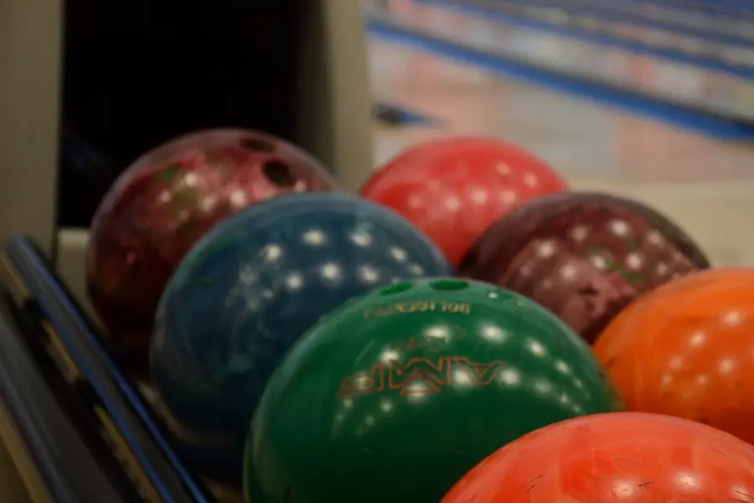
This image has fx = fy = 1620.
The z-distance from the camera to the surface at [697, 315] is 1.1 m.
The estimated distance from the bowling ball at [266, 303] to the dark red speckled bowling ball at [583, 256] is 0.3 m.
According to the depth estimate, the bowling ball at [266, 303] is 1.2 m from the camera.
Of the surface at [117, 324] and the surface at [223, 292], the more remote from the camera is the surface at [117, 324].
